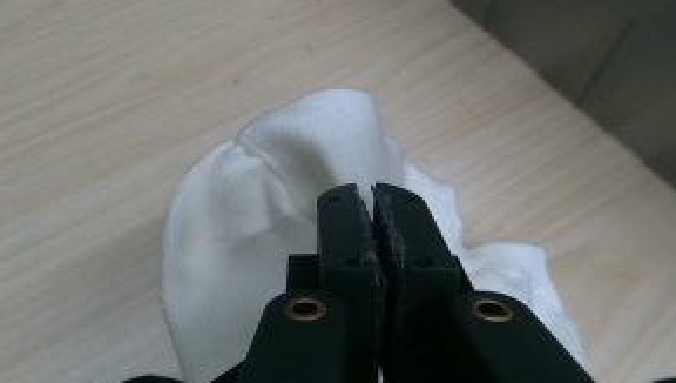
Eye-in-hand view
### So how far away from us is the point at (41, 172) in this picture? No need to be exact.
19 centimetres.

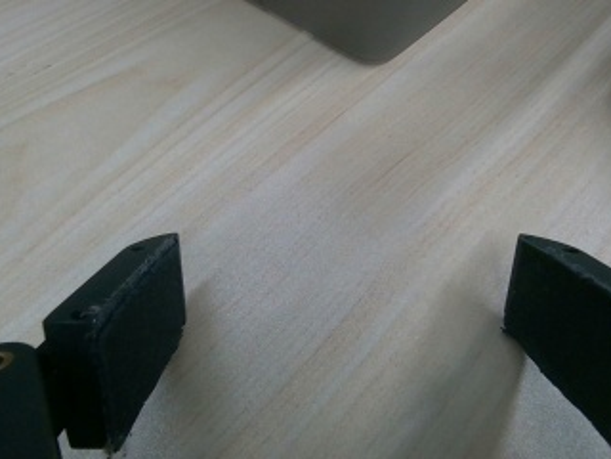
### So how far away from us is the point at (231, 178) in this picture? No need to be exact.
12 centimetres.

